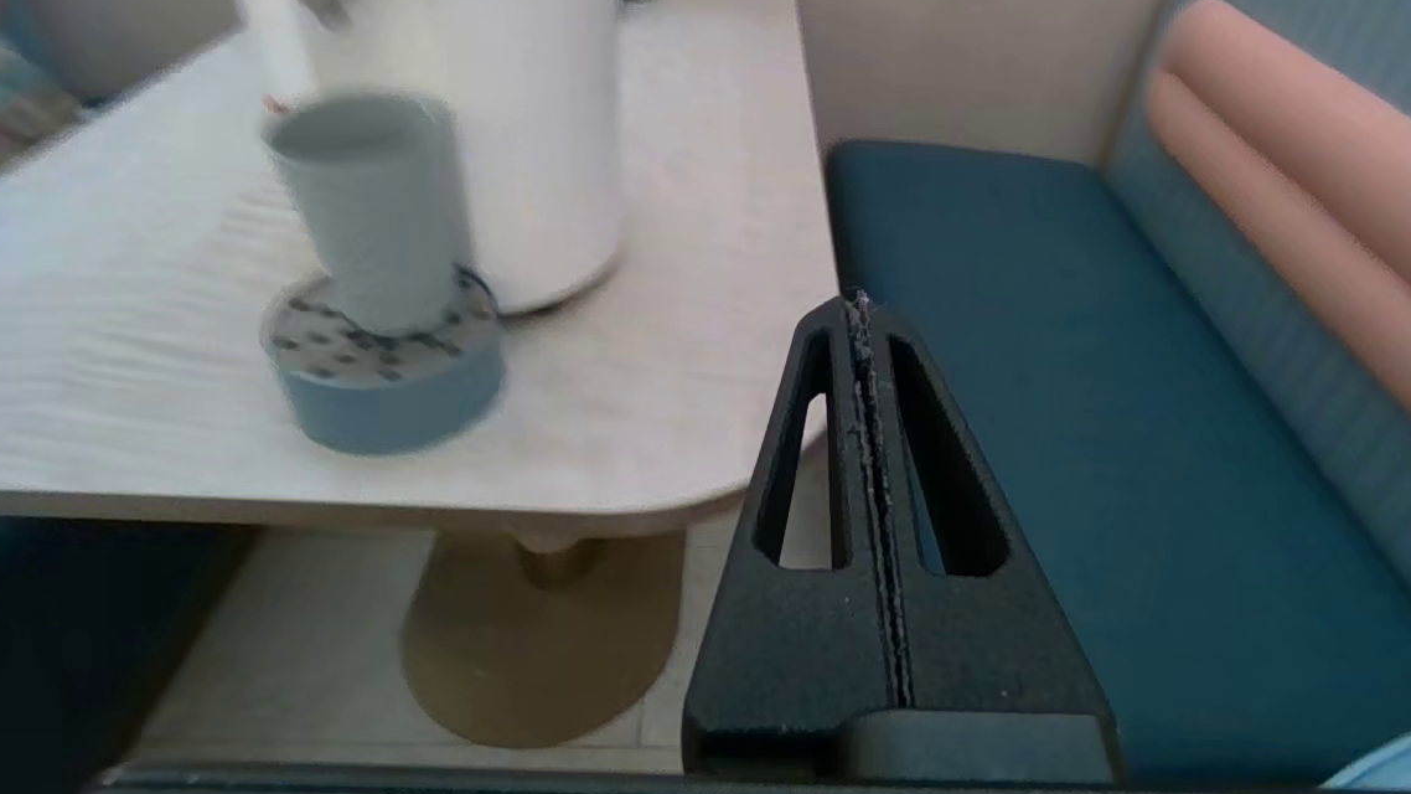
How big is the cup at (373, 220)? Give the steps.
Actual size: about 12.8 cm
Endpoints: (352, 94), (392, 335)
Apparent size = sqrt((392 - 352)^2 + (335 - 94)^2) = 244 px
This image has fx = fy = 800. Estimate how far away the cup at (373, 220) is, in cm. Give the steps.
Depth = focal length * actual size / apparent size = 800 * 12.8 / 244 = 42.0 cm
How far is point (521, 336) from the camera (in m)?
0.524
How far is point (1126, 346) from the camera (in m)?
1.097
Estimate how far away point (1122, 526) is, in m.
0.846
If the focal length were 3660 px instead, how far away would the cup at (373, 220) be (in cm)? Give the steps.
Depth = focal length * actual size / apparent size = 3660 * 12.8 / 244 = 192.0 cm
